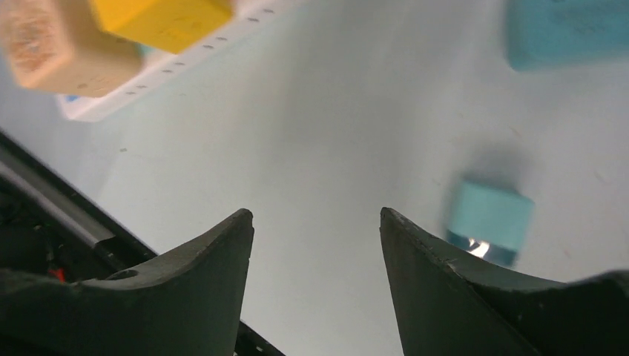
left shift needed to align gripper with the white power strip? Yes or no?
yes
Compute the distance along the gripper's forward axis from the finger tips to the white power strip. No need to be exact.
146 millimeters
